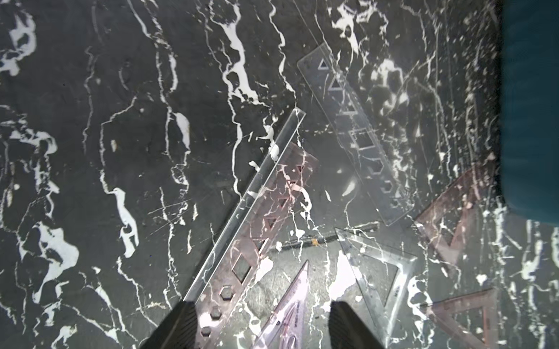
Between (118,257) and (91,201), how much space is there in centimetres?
4.6

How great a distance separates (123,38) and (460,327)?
0.39m

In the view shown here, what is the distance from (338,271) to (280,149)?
4.57 inches

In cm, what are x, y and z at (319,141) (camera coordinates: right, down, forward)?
(3.4, -2.7, 21.3)

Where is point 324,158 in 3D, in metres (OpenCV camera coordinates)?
(0.038, -0.013, 0.214)

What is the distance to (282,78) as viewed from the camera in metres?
0.20

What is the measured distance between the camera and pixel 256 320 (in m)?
0.21

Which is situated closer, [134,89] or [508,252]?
[134,89]

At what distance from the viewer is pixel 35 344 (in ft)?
0.57

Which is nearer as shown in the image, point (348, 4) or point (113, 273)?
point (113, 273)

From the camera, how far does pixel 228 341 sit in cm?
20.5

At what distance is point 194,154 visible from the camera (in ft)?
0.63

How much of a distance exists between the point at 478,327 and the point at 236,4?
0.36 meters

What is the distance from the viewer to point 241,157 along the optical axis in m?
0.20

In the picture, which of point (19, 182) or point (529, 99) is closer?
point (19, 182)

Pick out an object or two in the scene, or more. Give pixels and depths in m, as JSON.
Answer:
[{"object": "purple set square", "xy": [281, 325], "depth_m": 0.214}]

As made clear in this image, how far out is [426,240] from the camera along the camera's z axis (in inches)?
9.45

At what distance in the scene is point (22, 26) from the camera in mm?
161
